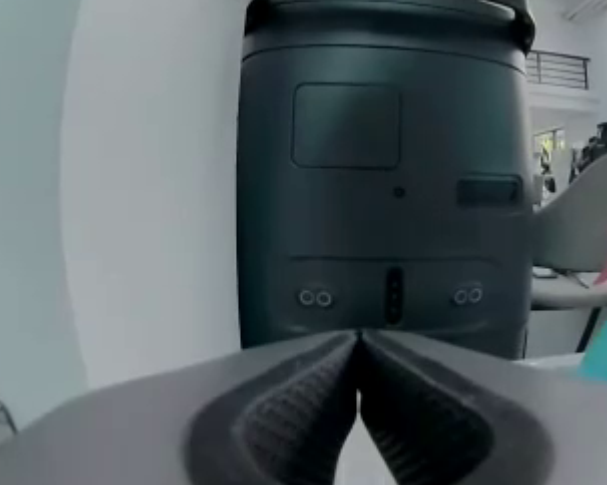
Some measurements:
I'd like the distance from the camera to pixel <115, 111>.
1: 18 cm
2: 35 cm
1: 18 cm
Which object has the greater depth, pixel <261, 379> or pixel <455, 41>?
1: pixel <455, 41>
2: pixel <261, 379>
1: pixel <455, 41>
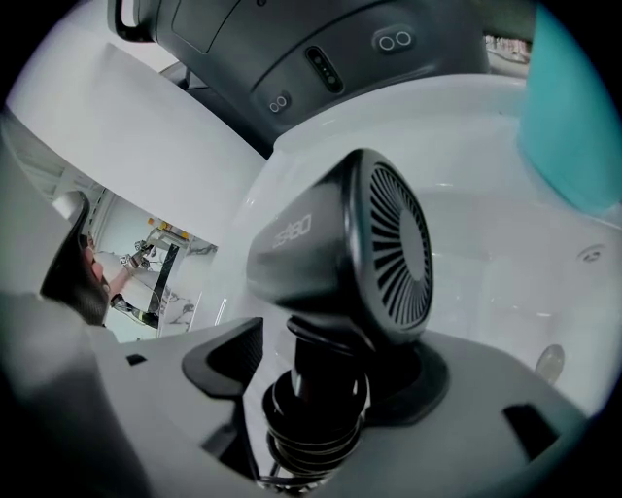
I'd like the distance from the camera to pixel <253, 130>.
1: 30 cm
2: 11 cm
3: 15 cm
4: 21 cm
1: 30 cm
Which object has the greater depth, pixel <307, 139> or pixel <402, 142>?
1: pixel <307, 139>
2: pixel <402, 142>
1: pixel <307, 139>
